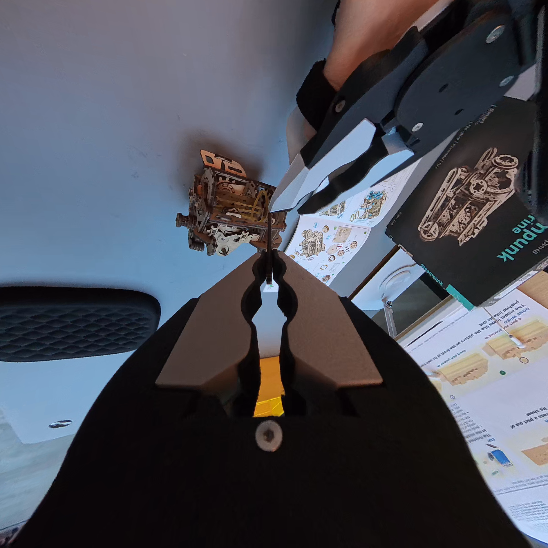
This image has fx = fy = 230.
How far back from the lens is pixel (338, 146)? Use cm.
13.8 cm
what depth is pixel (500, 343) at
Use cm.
34.6 cm
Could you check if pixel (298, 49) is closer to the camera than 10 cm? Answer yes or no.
no
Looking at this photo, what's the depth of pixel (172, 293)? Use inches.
12.8 in
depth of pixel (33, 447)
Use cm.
204.7 cm
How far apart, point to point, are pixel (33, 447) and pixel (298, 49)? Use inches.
130.2 in
